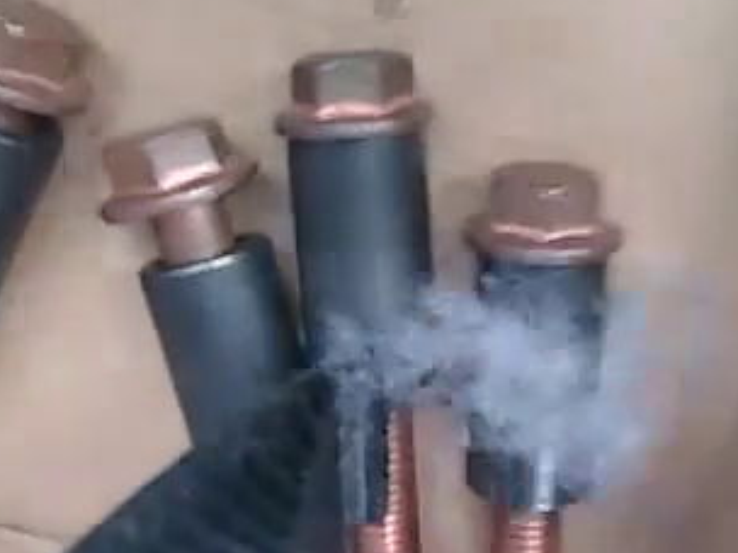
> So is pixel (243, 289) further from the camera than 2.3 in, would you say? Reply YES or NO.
YES
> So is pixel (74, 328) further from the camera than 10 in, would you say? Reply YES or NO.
NO
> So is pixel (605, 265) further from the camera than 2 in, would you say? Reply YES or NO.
YES
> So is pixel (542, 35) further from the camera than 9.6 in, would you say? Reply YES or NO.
NO
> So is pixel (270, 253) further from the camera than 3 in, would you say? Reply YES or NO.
YES
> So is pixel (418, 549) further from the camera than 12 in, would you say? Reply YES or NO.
NO
